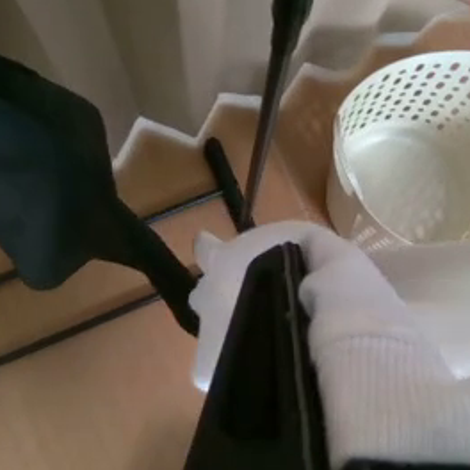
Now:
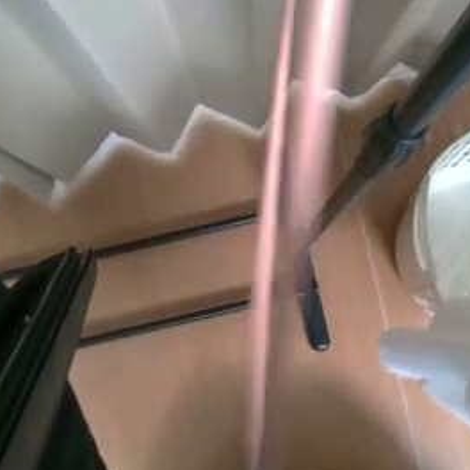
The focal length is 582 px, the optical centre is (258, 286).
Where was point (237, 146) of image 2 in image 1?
[175, 144]
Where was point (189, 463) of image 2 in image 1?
[180, 432]
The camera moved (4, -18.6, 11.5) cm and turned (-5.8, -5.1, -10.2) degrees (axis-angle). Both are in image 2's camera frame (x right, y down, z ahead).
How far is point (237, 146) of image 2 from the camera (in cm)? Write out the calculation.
Same point in image 1: (175, 144)
Lens distortion: small
Without the rotation = (175, 144) rotated by (5.8, 5.1, 10.2) degrees = (258, 73)
Shift in y = 73 - 146 = -73 px
Pixels from centre = 73 - 286 = -213 px
Depth = (focal length * move down - pixels from centre * move ahead) / shift = (582 * (-18.6) - (-213) * 11.5) / (-73) = (-10825.2 - (-2449.5)) / (-73) = -8375.7 / (-73) = 114.7 cm
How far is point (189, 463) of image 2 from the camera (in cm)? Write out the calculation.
Same point in image 1: (180, 432)
Lens distortion: small
Without the rotation = (180, 432) rotated by (5.8, 5.1, 10.2) degrees = (214, 359)
Shift in y = 359 - 463 = -104 px
Pixels from centre = 359 - 286 = 73 px
Depth = (focal length * move down - pixels from centre * move ahead) / shift = (582 * (-18.6) - 73 * 11.5) / (-104) = (-10825.2 - 839.5) / (-104) = -11664.7 / (-104) = 112.2 cm
